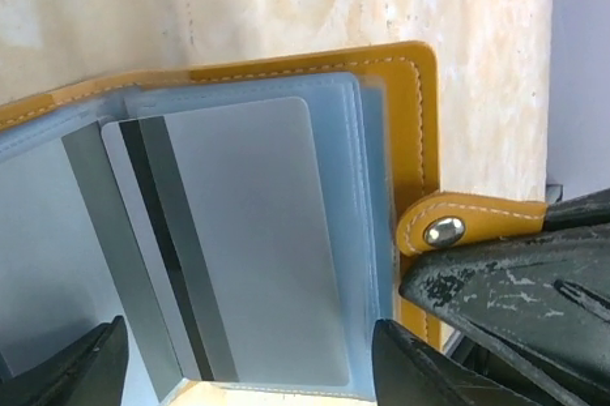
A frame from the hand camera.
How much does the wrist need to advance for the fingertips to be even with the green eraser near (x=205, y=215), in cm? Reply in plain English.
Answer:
The camera can't see the green eraser from here.
Along the direction of approach, how far does the striped credit card near (x=259, y=235) lie ahead of the tips, in cm? Reply in plain English.
Answer:
1.5 cm in the pointing direction.
